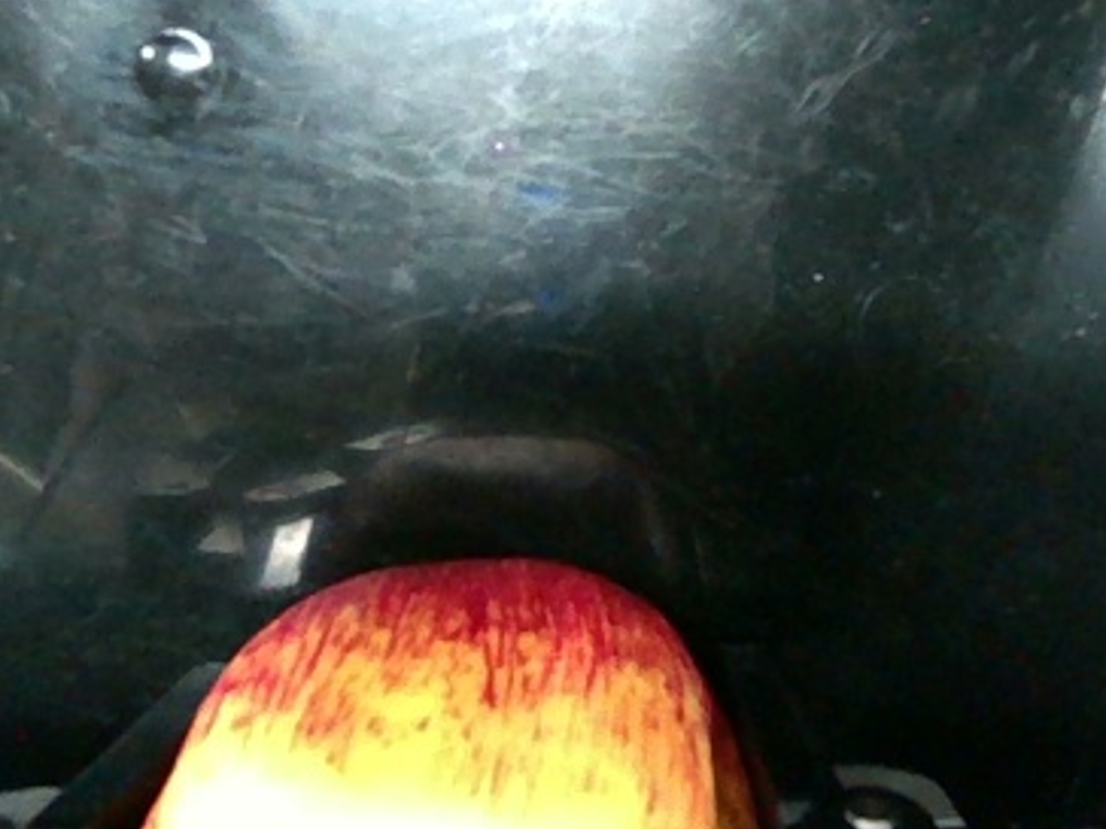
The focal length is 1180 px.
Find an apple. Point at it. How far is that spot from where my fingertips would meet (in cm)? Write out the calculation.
Where the fingertips would meet: pixel (485, 701), depth ~ 16.4 cm
Apple: pixel (466, 766), depth ~ 10.5 cm
Ahead = object depth - fingertip depth = 10.5 - 16.4 = -5.9 cm
Right of the fingertips ~ 0.2 cm
Down from the fingertips ~ -1.7 cm
Straight-line distance = sqrt(ahead**2 + right**2 + down**2) = sqrt((-5.9)**2 + 0.2**2 + (-1.7)**2) = 6.1 cm
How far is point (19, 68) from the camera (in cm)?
15.2
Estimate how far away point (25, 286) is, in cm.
15.5
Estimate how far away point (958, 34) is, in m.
0.151
